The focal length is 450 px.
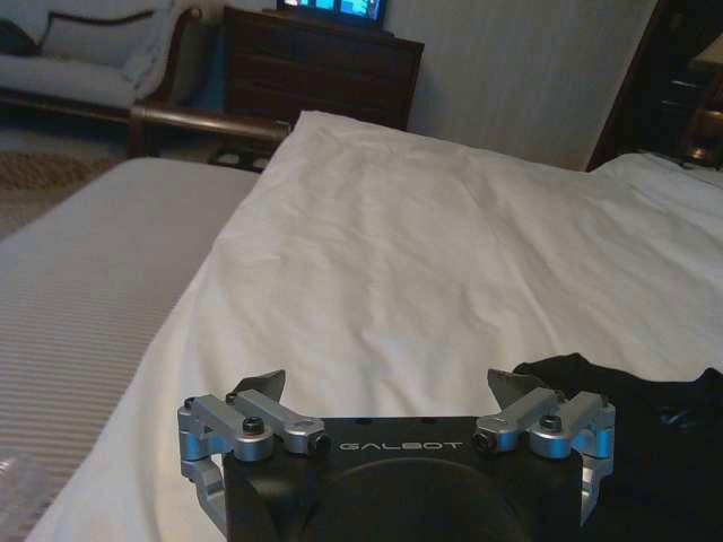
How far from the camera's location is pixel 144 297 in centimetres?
74.0

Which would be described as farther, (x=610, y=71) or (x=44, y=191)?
(x=610, y=71)

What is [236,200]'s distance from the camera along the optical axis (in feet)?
3.775

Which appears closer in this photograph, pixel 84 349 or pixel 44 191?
pixel 84 349

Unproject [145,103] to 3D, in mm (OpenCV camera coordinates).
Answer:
(-676, -539, 1369)

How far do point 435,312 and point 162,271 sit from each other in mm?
544

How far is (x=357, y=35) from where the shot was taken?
2.537 metres

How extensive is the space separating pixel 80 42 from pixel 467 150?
109.22 inches

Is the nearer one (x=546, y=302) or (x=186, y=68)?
(x=546, y=302)

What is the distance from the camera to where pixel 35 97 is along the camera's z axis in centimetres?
241.7

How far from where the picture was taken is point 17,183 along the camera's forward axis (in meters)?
2.058

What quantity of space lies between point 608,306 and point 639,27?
332.6 centimetres

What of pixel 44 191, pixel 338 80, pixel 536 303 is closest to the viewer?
pixel 536 303

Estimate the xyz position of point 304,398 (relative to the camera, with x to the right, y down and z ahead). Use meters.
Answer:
(-0.049, 0.099, 0.367)

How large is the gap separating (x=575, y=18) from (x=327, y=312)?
133.27 inches

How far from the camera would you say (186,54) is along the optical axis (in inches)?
95.41

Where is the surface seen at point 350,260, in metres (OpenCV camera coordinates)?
(-0.017, -0.022, 0.587)

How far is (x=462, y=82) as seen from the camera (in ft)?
10.264

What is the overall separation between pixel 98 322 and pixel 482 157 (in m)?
1.054

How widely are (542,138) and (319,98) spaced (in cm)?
174.2

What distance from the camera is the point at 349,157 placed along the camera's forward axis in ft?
3.404

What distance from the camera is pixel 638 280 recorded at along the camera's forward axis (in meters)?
0.707

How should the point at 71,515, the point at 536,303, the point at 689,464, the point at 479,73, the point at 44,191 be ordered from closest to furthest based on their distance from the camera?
the point at 71,515, the point at 689,464, the point at 536,303, the point at 44,191, the point at 479,73
